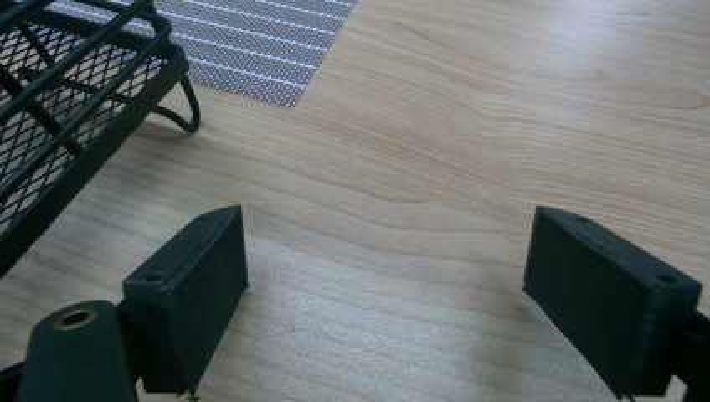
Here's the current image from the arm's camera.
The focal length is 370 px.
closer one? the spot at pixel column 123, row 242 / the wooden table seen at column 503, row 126 the spot at pixel column 123, row 242
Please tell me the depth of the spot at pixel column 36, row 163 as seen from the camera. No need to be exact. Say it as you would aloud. seven centimetres
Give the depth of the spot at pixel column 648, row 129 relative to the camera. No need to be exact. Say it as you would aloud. fifteen centimetres
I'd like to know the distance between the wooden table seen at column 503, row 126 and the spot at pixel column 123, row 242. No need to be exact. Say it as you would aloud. fourteen centimetres
